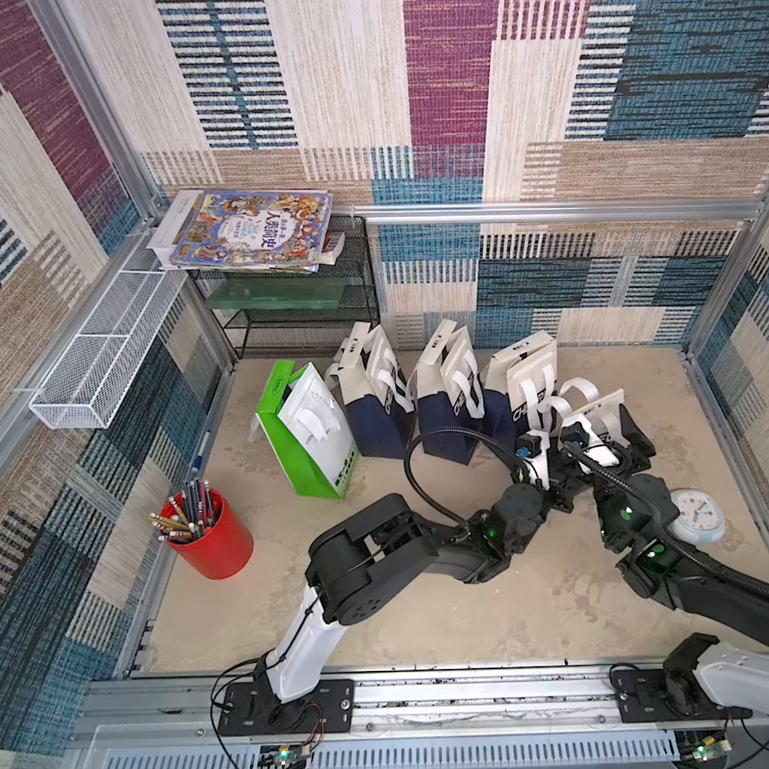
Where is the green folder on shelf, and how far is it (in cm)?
(256, 293), 100.3 cm
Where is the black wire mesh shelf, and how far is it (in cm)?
(259, 313), 115.9 cm
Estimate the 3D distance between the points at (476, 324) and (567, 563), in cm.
60.5
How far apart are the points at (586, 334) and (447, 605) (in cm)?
75.8
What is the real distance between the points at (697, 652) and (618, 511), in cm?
23.9
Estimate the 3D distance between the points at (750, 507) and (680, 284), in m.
0.517
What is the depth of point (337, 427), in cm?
89.6
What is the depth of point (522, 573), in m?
0.882
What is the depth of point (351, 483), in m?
1.000
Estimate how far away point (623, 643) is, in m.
0.807
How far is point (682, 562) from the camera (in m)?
0.604
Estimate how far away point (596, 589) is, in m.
0.863
